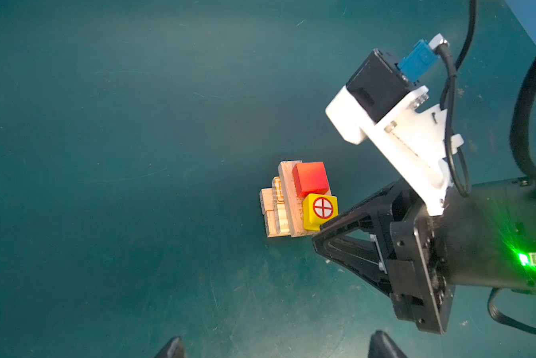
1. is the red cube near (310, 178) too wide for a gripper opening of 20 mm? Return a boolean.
True
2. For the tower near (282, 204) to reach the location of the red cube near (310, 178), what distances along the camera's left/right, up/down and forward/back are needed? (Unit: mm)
Right 27 mm, up 25 mm, back 19 mm
